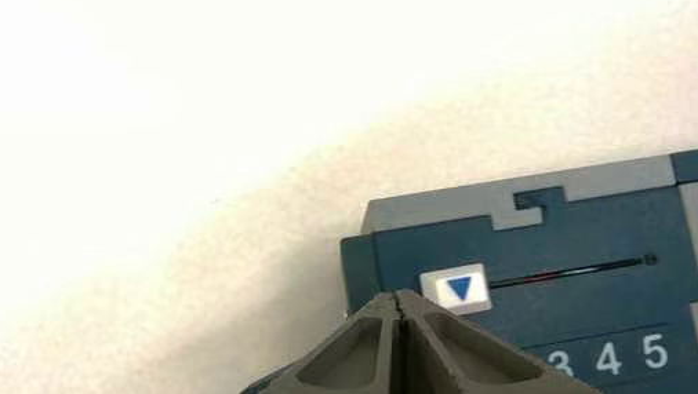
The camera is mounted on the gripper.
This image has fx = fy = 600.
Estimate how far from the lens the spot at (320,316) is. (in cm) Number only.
26.6
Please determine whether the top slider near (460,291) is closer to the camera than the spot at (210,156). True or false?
true
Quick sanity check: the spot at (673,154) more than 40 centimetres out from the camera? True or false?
false
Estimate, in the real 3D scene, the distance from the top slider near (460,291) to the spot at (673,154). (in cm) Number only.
8.4
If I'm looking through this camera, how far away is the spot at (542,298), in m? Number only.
0.182
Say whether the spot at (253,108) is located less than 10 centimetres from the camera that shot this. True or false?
false
